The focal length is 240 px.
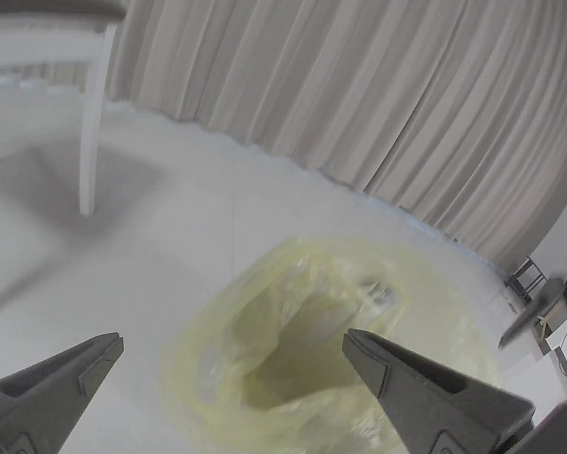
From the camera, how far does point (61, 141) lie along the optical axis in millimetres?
393

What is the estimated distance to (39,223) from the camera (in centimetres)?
27.6

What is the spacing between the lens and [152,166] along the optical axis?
0.494 metres

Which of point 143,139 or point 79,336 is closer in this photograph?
point 79,336

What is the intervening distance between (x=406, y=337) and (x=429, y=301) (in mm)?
215

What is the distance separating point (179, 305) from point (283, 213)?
0.353 meters

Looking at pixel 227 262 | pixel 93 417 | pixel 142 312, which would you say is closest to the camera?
pixel 93 417

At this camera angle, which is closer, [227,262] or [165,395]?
[165,395]

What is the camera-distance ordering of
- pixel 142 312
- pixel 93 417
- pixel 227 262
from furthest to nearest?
pixel 227 262, pixel 142 312, pixel 93 417

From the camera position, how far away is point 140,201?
1.374 ft

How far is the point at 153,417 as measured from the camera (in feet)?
0.747

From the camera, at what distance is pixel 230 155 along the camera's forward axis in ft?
2.211

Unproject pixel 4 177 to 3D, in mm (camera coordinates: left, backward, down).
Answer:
(532, -267, -94)

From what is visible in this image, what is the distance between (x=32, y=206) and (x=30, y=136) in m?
0.245

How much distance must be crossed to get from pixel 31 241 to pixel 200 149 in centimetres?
47.6

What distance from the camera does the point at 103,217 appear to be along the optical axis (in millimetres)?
356

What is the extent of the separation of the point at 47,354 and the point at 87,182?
28.1 cm

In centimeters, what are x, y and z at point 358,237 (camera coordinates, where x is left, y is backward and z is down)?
(-22.0, -72.0, 3.0)

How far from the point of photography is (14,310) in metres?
0.190

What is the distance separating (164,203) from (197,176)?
0.131 meters

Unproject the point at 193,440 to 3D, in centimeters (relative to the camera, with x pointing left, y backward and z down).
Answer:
(9.6, -23.5, 27.4)

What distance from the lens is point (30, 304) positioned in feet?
0.687

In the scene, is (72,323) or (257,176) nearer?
(72,323)
